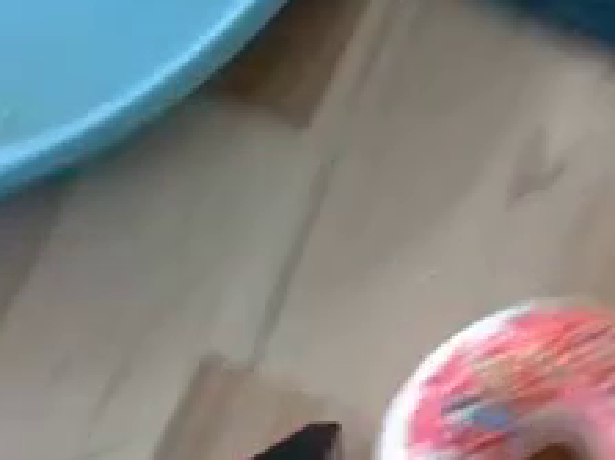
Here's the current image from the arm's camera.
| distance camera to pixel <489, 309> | 17.1 cm |
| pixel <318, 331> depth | 17.3 cm |
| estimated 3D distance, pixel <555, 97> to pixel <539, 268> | 3.6 cm |
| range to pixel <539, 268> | 17.3 cm |
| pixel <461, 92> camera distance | 18.4 cm |
